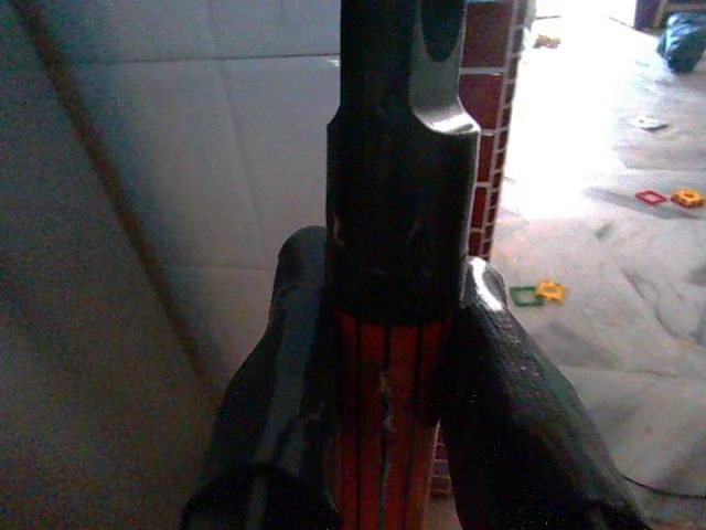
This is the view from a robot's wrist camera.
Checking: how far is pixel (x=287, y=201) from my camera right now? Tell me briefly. About 47.3 centimetres.
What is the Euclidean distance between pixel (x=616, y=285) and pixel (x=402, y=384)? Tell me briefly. approx 132.7 centimetres
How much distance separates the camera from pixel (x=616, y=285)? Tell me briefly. About 120.6 centimetres from the camera.
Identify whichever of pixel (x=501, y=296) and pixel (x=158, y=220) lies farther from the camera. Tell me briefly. Pixel (x=158, y=220), I'd say.
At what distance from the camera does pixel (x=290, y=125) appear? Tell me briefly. Somewhere near 41.6 centimetres.
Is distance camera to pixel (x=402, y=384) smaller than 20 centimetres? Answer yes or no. yes
